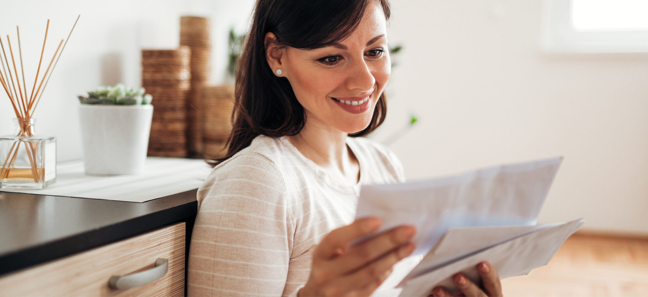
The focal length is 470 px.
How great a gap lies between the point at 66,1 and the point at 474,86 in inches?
98.4

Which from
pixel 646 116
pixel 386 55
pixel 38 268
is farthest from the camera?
pixel 646 116

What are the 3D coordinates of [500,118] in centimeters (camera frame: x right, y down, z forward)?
(115, -20, 306)

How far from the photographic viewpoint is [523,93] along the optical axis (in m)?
3.00

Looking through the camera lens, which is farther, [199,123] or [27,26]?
[199,123]

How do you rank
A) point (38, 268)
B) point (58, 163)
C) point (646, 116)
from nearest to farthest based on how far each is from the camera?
point (38, 268) → point (58, 163) → point (646, 116)

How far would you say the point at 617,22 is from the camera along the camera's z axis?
2.93 metres

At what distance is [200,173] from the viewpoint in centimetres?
118

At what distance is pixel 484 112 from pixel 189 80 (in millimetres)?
2105

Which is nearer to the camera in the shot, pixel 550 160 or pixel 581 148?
pixel 550 160

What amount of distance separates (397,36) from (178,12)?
1.83m

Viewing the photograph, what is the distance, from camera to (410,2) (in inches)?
123

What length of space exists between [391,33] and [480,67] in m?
0.64

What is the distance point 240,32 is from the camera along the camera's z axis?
2.19 m

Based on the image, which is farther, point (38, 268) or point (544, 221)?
point (544, 221)

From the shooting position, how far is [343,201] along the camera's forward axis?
970 mm

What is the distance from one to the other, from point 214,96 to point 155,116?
8.3 inches

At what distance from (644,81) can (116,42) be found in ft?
9.57

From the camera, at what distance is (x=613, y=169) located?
9.59ft

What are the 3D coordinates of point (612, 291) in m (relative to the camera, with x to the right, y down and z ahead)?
(1.36, 0.68, 2.21)

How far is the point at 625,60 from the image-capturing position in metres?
2.82

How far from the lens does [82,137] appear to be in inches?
44.2

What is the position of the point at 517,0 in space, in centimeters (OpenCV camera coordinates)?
(121, -93, 293)
